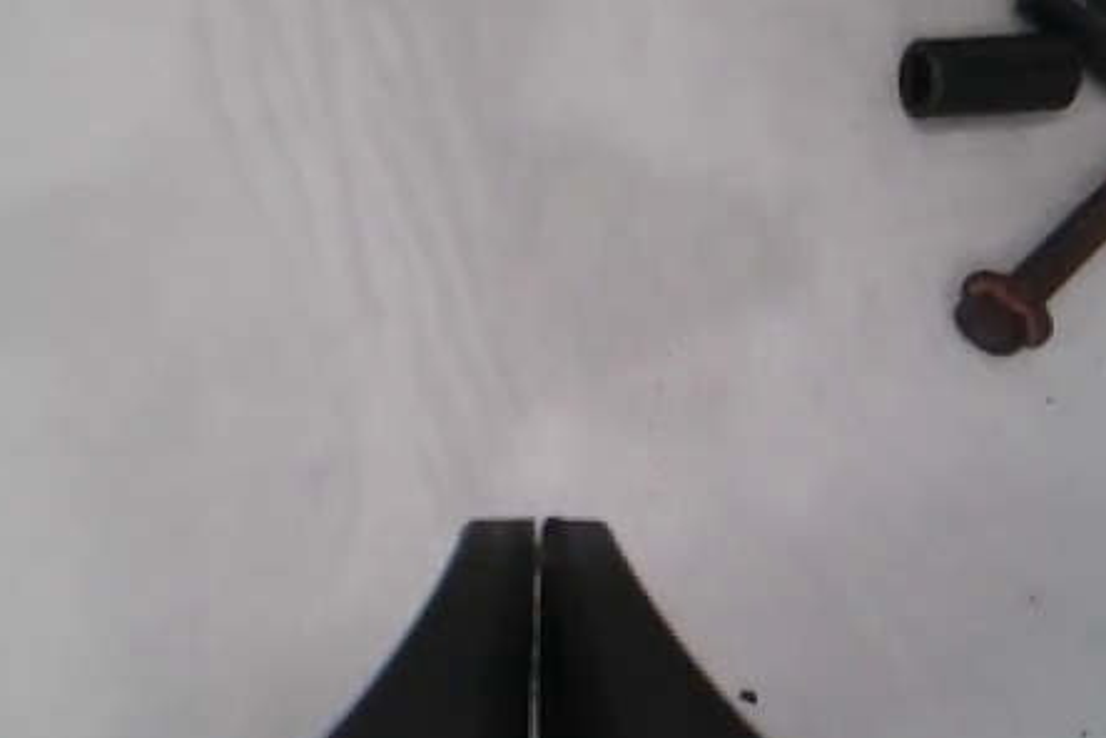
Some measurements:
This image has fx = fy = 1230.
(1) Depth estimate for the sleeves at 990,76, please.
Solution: Approximately 259 millimetres
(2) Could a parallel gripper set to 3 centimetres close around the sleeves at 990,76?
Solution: Yes
